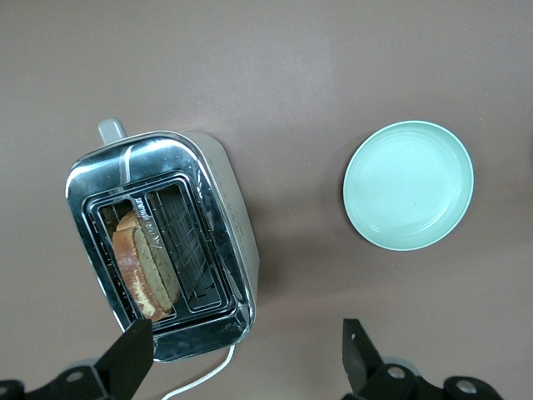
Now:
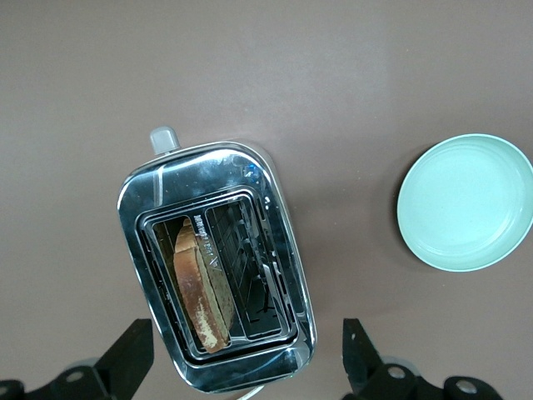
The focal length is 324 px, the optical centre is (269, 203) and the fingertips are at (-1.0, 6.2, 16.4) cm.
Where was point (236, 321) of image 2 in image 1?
[181, 295]
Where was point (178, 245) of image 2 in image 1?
[120, 225]
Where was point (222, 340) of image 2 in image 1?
[161, 309]
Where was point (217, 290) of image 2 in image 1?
[162, 267]
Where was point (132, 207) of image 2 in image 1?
[77, 191]
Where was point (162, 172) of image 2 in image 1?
[104, 160]
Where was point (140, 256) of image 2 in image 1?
[88, 237]
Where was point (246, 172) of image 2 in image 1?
[179, 157]
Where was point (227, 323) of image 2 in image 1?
[172, 297]
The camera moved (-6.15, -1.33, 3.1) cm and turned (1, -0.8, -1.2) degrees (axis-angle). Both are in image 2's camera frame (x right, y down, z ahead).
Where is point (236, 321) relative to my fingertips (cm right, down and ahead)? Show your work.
Same point in image 1: (181, 295)
Lens distortion: small
With the camera's turn undone = (181, 295) rotated by (-1, 0.8, 1.2) degrees = (183, 299)
Shift in x = 183 − 236 = -53 px
Pixels from centre = 183 − 269 = -86 px
Depth = (focal length × move right − pixels from centre × move ahead) / shift = (324 × (-6.15) − (-86) × 3.1) / (-53) = (-1992.6 − (-266.6)) / (-53) = -1726 / (-53) = 32.6 cm
Right of the camera = (x − centre x) × depth / focal length = (236 − 269) × 32.6 / 324 = -3.3 cm
Down from the camera = (y − centre y) × depth / focal length = (321 − 203) × 32.6 / 324 = 11.9 cm
Offset = (right, down, depth) − fingertips = (-3.3, 11.9, 32.6) − (-1.0, 6.2, 16.4) = (-2.3, 5.7, 16.2) cm
Between the fingers? no
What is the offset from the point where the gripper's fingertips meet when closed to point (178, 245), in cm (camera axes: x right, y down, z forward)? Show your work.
Same point in image 1: (120, 225)
Lens distortion: small
With the camera's turn undone = (120, 225) rotated by (-1, 0.8, 1.2) degrees = (125, 227)
Shift in x = 125 − 178 = -53 px
Pixels from centre = 125 − 269 = -144 px
Depth = (focal length × move right − pixels from centre × move ahead) / shift = (324 × (-6.15) − (-144) × 3.1) / (-53) = (-1992.6 − (-446.4)) / (-53) = -1546.2 / (-53) = 29.2 cm
Right of the camera = (x − centre x) × depth / focal length = (178 − 269) × 29.2 / 324 = -8.2 cm
Down from the camera = (y − centre y) × depth / focal length = (245 − 203) × 29.2 / 324 = 3.8 cm
Offset = (right, down, depth) − fingertips = (-8.2, 3.8, 29.2) − (-1.0, 6.2, 16.4) = (-7.2, -2.4, 12.8) cm
Between the fingers? no
